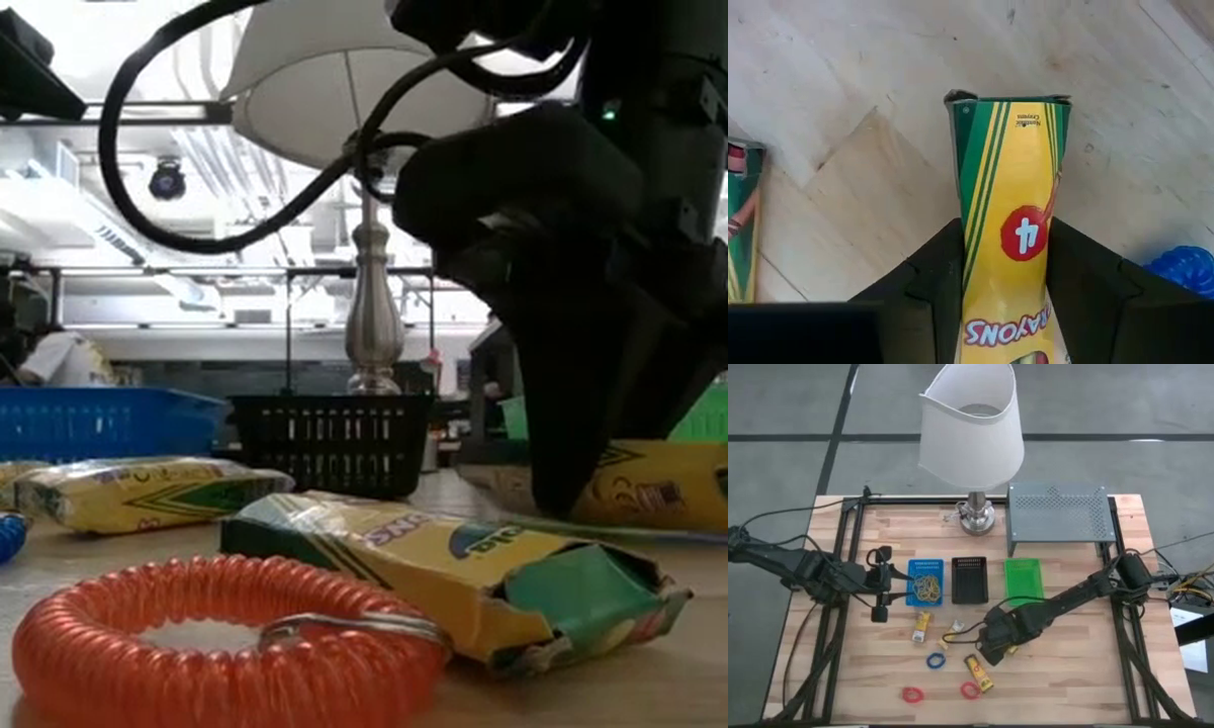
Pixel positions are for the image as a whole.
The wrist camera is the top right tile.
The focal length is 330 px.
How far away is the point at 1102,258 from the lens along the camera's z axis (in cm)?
7.3

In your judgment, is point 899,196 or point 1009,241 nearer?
point 1009,241

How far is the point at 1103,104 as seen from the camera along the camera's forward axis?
0.334 feet

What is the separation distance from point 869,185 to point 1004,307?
0.065 meters

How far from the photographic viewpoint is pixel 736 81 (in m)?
0.122

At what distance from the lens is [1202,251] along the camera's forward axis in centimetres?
10.1

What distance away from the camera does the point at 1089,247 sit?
0.259 ft

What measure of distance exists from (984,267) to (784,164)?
0.289 feet

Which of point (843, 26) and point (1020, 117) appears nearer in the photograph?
point (1020, 117)

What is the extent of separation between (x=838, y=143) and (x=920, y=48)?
45mm

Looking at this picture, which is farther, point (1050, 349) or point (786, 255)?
point (786, 255)

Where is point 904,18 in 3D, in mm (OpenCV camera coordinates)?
(-22, -54, 107)

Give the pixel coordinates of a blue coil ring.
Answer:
(1188, 273)

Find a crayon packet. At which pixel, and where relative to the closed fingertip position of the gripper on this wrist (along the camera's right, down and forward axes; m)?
(1010, 238), offset (-0.003, -0.003, -0.023)

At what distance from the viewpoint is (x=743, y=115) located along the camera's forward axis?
0.407ft

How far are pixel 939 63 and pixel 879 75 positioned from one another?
2.1cm

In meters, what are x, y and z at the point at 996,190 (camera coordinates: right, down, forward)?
(0.007, 0.002, 0.085)

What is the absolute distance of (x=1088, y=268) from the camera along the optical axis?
0.227ft

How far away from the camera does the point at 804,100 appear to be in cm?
11.9
